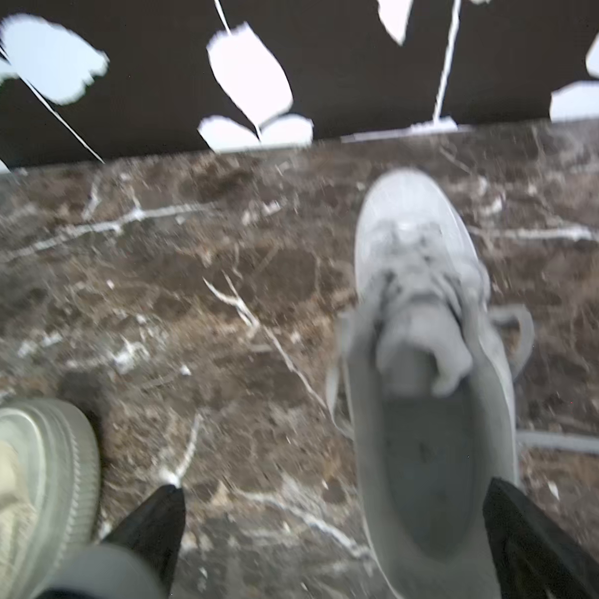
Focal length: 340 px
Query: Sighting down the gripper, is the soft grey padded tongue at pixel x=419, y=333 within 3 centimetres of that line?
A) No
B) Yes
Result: A
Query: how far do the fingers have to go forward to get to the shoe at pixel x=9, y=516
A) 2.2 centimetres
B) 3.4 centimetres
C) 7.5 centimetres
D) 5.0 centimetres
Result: C
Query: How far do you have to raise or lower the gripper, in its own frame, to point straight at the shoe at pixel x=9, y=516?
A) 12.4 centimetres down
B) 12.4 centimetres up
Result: A
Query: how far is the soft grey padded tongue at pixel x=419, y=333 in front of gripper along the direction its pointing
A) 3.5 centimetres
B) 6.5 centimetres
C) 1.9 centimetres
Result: B
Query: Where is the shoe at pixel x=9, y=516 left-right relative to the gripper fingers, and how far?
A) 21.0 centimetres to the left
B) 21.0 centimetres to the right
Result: A
